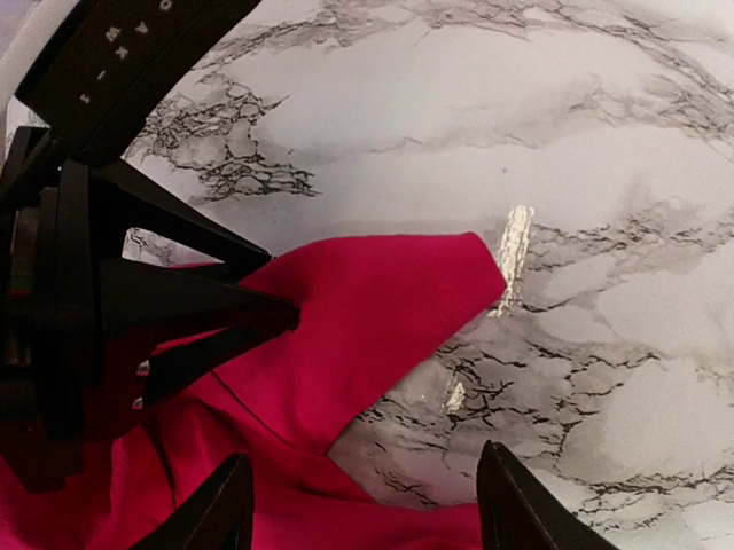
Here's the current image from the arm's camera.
The point at (576, 105) vs the point at (239, 197): is the first one farther from the camera?
[A] No [B] Yes
[A]
Camera-to-point at (369, 308) range?
[A] 133 millimetres [B] 42 millimetres [C] 24 millimetres [D] 75 millimetres
[A]
Can you tell if the point at (380, 244) is more than 200 millimetres away from the camera?
[A] No [B] Yes
[A]
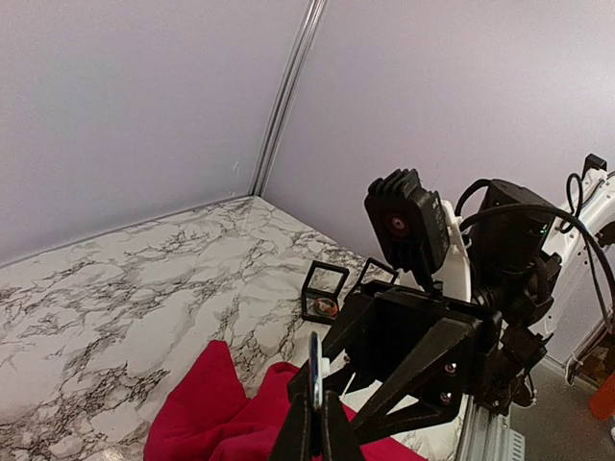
The point at (302, 295) vs the point at (303, 375): is the first one farther from the camera?
[A] Yes [B] No
[A]
Camera-to-point at (421, 44) range?
[A] 639 millimetres [B] 372 millimetres
[A]
Can you tell if the point at (159, 207) is more than 1100 millimetres away from the camera?
[A] No [B] Yes
[A]
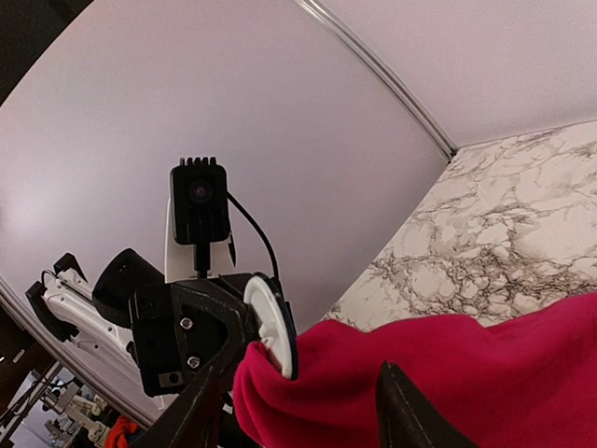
The point at (364, 223) vs the point at (423, 15): is the first one farther from the camera?
[A] Yes [B] No
[A]
Camera-to-point at (548, 302) range?
[A] 247 millimetres [B] 156 millimetres [C] 392 millimetres
[A]
Can you tell if the point at (405, 135) is more than 500 millimetres away from the camera?
[A] Yes [B] No
[A]
